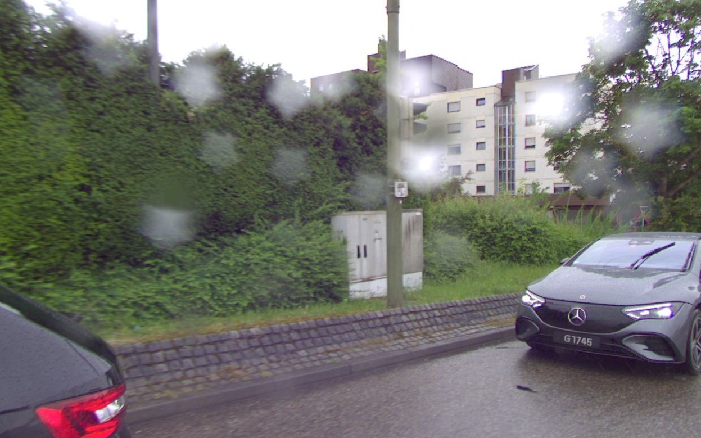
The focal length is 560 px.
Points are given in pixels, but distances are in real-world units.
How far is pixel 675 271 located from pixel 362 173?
5342 millimetres

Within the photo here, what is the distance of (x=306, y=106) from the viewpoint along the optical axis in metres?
9.33

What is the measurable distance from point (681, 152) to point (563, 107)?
443 cm

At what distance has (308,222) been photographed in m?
8.33

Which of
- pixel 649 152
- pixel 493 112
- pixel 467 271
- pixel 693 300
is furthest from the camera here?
pixel 493 112

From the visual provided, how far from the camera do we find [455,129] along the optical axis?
78873mm

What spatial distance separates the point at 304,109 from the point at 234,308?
3.64 m

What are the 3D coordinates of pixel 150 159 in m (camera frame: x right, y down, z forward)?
(-2.40, -0.68, 6.54)

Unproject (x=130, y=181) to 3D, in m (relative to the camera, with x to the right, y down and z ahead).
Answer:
(-2.51, -0.42, 6.23)

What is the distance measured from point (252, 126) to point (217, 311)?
282cm

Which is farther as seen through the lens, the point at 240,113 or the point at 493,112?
the point at 493,112

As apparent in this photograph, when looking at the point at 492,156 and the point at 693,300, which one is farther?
the point at 492,156

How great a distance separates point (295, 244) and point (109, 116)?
2.90 meters

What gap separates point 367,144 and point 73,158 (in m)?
6.11

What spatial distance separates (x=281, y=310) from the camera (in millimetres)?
6592

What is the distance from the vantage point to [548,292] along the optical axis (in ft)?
22.5

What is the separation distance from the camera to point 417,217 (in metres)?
10.3

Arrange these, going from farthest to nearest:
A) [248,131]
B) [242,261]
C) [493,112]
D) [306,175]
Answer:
[493,112] > [306,175] > [248,131] > [242,261]

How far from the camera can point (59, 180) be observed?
5.53 metres

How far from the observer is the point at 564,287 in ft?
21.9

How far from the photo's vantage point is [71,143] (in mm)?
5835

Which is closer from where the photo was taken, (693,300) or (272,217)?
(693,300)

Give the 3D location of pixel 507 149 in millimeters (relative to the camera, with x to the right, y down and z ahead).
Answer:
(20482, -8805, 74978)
